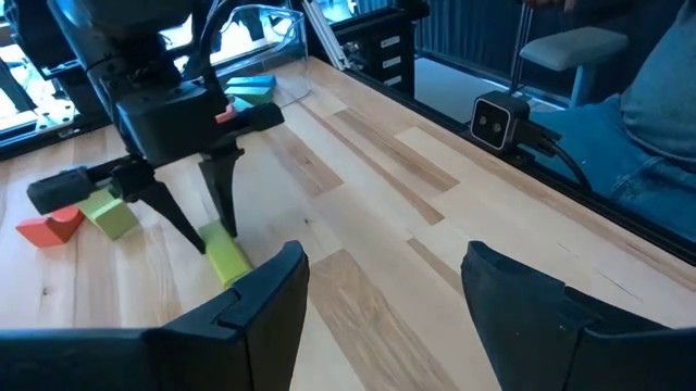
Question: Along the approach direction, how far is the red block at pixel <49, 229> past the fingertips (m)?
Answer: 0.205 meters

Question: From the fingertips, how far forward (along the gripper axis) is the green block at pixel <110, 213> (m)?
Answer: 0.210 meters

Question: Before grasping the green block at pixel <110, 213>, does the gripper need to go left?
Answer: yes

Question: Does reaching the red block at pixel <49, 229> mean moving the hand left or right?
Answer: left

